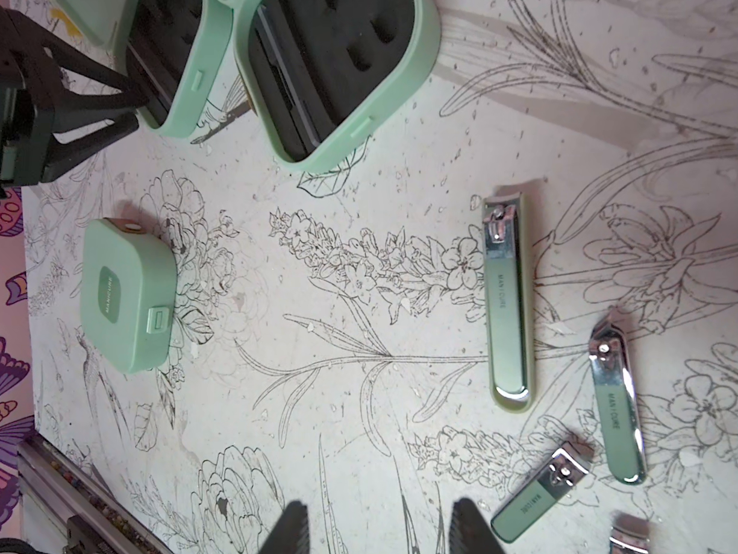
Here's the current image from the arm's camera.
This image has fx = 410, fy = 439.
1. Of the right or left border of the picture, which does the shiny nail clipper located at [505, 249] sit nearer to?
Right
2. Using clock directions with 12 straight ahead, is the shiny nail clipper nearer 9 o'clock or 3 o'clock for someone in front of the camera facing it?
9 o'clock
